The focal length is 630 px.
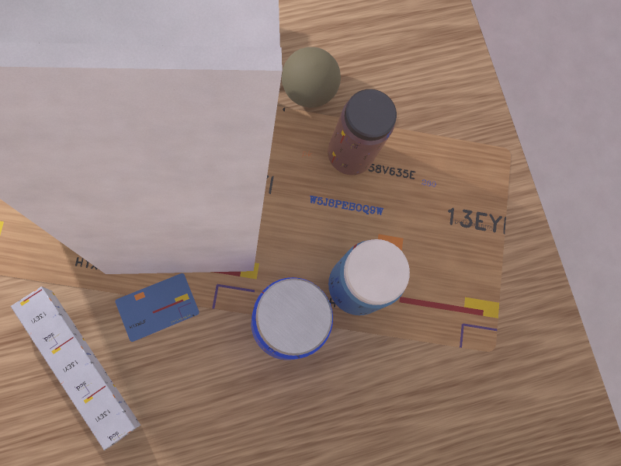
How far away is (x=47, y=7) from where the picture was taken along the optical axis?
250 millimetres

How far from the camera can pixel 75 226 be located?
506 mm

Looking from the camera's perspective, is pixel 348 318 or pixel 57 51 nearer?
pixel 57 51

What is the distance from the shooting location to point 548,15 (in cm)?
180.9

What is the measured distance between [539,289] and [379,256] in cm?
26.3

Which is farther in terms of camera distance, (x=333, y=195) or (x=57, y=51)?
(x=333, y=195)

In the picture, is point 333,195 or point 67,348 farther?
point 333,195

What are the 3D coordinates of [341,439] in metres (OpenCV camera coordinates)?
(0.036, 0.242, 0.744)

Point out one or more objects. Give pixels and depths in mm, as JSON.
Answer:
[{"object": "ball", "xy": [310, 77], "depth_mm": 759}, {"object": "jar", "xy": [362, 131], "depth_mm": 680}, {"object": "card", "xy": [157, 307], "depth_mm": 751}]

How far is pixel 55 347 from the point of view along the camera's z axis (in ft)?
2.263

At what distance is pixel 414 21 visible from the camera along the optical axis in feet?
2.858

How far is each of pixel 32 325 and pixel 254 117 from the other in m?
0.504

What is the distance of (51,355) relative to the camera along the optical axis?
688 mm

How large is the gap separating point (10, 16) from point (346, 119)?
0.468m

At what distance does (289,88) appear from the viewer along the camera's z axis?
77.5 centimetres

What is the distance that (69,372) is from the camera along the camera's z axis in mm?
686

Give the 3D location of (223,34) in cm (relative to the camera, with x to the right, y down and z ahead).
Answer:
(-3.5, -8.0, 25.6)

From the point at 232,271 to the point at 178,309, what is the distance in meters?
0.078
